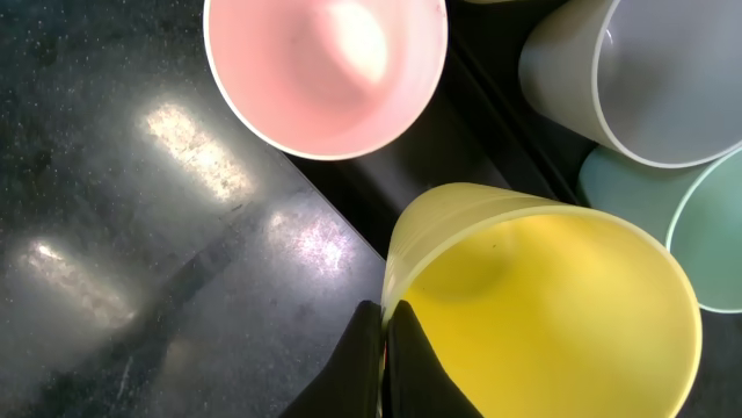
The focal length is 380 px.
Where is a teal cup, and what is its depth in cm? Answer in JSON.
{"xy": [681, 203], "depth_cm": 14.7}
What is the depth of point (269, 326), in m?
0.246
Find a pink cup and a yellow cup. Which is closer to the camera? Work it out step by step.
Pink cup: at (326, 64), depth ≈ 19.7 cm
Yellow cup: at (547, 292), depth ≈ 14.0 cm
Depths: 14.0 < 19.7
Closer: yellow cup
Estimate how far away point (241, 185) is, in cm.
21.8
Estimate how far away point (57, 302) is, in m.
0.233
